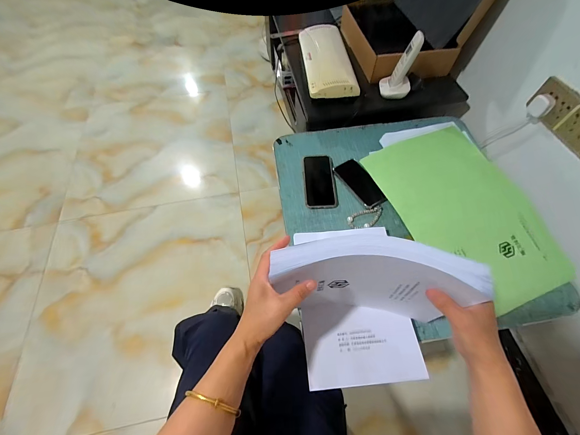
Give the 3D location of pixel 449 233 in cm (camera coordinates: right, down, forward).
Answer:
(37.3, 3.8, 60.7)

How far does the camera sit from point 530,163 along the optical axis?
2.326 feet

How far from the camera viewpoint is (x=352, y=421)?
82.0 cm

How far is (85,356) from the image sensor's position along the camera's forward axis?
2.845 feet

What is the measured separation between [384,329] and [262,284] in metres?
0.29

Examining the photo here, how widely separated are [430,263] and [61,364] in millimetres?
1146

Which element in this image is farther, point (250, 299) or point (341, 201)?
point (341, 201)

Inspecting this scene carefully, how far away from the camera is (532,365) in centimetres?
77.5

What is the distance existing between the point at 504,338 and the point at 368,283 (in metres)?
0.68

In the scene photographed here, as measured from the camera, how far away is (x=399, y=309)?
0.51m

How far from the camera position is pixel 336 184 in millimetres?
690

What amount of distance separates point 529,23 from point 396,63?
31.1 cm

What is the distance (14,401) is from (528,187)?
1.70 m

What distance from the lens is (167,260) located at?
3.402 ft

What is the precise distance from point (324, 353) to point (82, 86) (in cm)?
205.1

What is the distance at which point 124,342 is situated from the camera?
2.924ft

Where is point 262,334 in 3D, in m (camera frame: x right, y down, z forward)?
(-0.034, 0.148, 0.330)

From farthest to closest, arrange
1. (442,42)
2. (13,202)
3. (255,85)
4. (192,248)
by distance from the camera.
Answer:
(255,85) > (13,202) > (192,248) > (442,42)

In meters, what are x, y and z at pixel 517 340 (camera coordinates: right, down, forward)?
(0.712, 0.387, 0.813)

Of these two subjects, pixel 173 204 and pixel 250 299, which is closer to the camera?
pixel 250 299

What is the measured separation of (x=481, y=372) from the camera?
328 millimetres

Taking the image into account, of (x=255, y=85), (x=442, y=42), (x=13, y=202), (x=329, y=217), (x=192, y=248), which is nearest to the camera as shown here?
(x=329, y=217)

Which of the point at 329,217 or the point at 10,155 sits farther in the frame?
the point at 10,155
